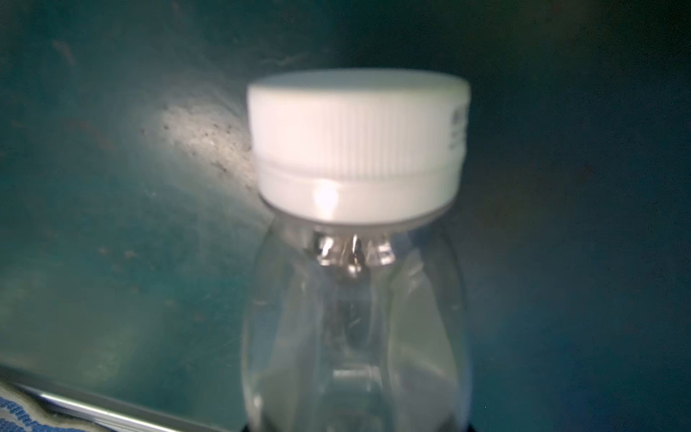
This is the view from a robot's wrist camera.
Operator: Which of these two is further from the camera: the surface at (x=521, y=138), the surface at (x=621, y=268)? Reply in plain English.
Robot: When the surface at (x=521, y=138) and the surface at (x=621, y=268) are compared by camera distance, the farther is the surface at (x=621, y=268).
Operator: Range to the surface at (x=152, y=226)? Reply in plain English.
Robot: The surface at (x=152, y=226) sits 10.3 centimeters from the camera.
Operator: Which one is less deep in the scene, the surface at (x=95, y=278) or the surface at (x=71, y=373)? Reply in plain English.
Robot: Of the surface at (x=71, y=373) and the surface at (x=95, y=278), the one nearer the lens is the surface at (x=95, y=278).
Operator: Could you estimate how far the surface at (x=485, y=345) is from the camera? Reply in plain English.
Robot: Seen from the camera, the surface at (x=485, y=345) lies at a depth of 13.7 centimeters.
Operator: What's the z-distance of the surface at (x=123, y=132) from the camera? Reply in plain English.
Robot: The picture puts the surface at (x=123, y=132) at a depth of 8.5 centimeters.
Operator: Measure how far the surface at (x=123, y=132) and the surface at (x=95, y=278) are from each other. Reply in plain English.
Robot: The distance of the surface at (x=123, y=132) from the surface at (x=95, y=278) is about 8.0 centimeters.
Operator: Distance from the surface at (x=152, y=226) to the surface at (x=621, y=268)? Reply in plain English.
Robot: The surface at (x=621, y=268) and the surface at (x=152, y=226) are 20.9 centimeters apart.
